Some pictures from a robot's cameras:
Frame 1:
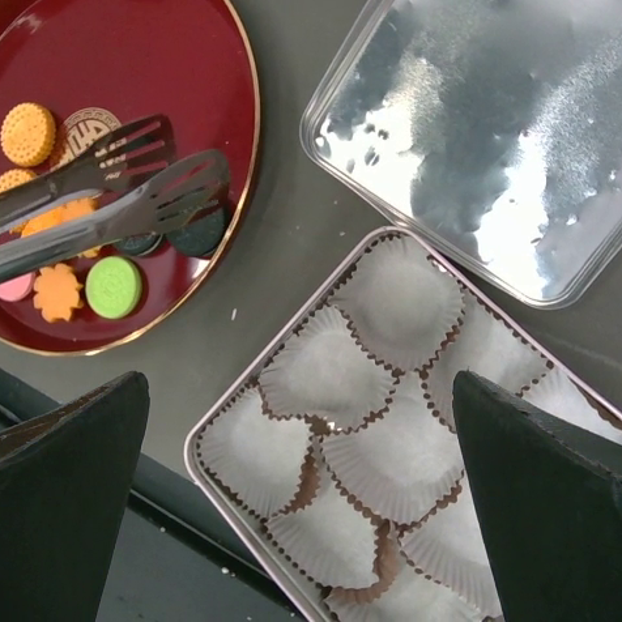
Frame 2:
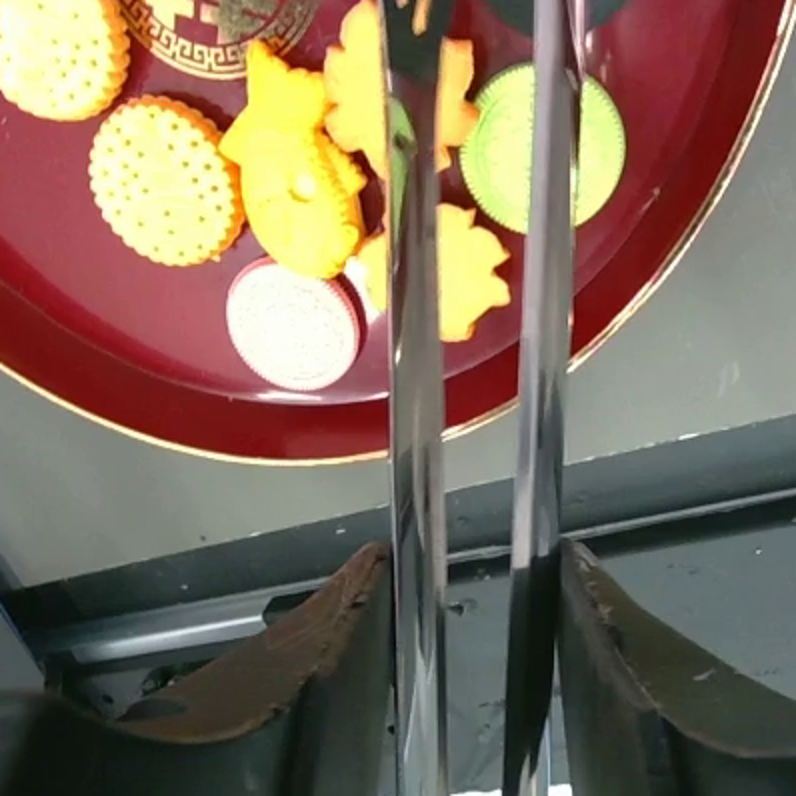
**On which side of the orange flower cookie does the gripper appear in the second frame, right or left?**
right

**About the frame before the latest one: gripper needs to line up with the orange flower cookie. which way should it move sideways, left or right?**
left

